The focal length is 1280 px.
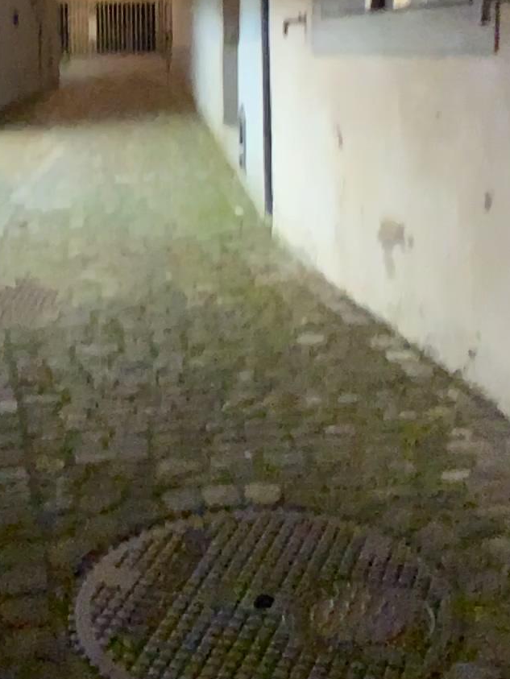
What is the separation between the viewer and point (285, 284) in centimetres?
454

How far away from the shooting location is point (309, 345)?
387 cm

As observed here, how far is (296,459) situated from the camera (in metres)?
3.04

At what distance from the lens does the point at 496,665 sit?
7.46ft

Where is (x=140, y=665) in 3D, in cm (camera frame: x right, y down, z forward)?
(-20, 55, 226)

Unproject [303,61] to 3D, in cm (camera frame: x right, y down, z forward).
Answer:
(19, -103, 471)

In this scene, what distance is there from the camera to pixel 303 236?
4865 millimetres

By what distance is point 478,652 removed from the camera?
2311 mm

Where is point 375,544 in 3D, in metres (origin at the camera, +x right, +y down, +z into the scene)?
(0.24, 0.40, 2.66)

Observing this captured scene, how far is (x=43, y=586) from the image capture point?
2506mm

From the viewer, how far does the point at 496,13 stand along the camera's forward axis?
10.2 feet

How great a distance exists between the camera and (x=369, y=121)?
13.2 feet
